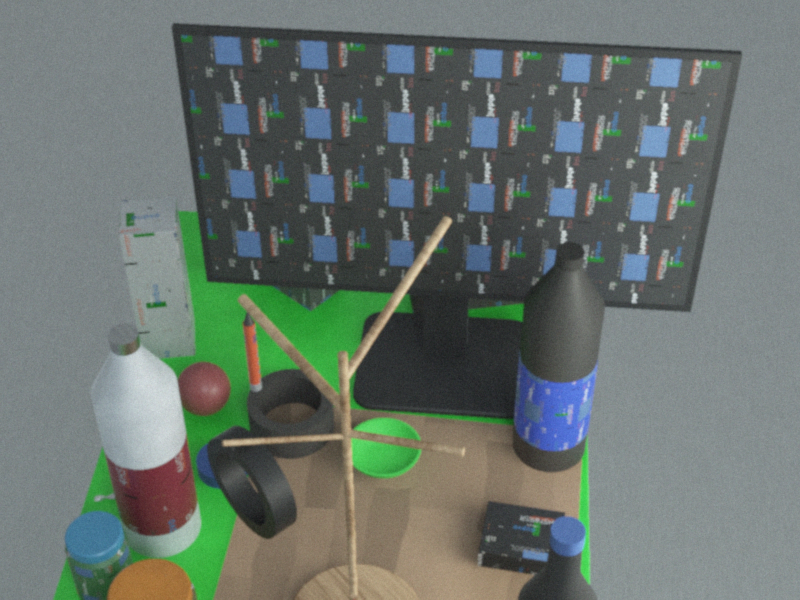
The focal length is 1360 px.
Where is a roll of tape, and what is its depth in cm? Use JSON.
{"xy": [262, 479], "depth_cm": 118.0}
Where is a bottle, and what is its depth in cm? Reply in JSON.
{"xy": [557, 364], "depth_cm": 147.6}
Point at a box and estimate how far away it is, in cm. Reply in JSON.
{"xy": [158, 275], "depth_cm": 164.5}
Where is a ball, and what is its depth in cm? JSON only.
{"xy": [203, 388], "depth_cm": 162.7}
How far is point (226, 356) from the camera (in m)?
1.746
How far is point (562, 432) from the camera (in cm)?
155.4
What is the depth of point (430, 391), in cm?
168.7
